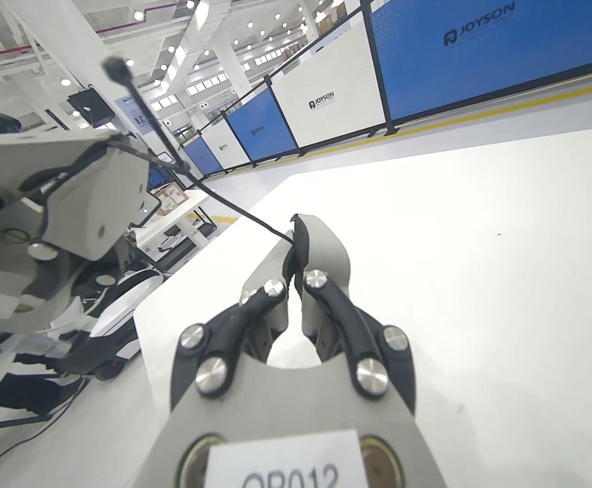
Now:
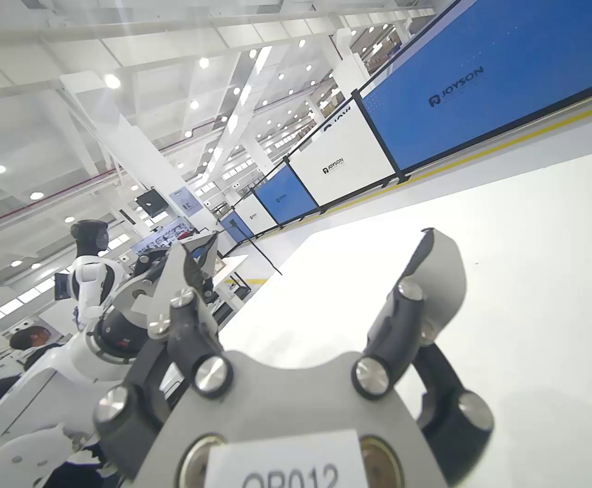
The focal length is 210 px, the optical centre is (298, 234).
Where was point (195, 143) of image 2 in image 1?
[149, 32]
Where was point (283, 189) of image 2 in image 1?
[261, 119]
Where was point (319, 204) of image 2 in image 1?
[299, 145]
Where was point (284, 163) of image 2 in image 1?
[264, 86]
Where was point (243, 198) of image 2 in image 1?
[212, 123]
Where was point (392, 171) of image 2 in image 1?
[383, 119]
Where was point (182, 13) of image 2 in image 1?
out of view
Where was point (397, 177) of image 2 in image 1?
[385, 128]
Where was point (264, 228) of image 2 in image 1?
[235, 164]
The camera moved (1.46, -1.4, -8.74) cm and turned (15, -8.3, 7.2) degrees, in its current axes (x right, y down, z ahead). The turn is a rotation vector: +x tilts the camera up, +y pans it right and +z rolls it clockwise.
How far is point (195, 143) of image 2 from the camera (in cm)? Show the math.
In image 1: (149, 32)
Lens distortion: small
With the camera's turn undone = (149, 32) rotated by (-15, 8.3, -7.2) degrees = (195, 142)
Shift in y = 142 − 143 = -1 px, too small to triangulate
Depth ≈ 600.2 cm
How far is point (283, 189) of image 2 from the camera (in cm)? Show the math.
In image 1: (261, 119)
Lens distortion: small
With the camera's turn undone = (261, 119) rotated by (-15, 8.3, -7.2) degrees = (285, 187)
Shift in x = 285 − 283 = 2 px, too small to triangulate
Depth ≈ 359.7 cm
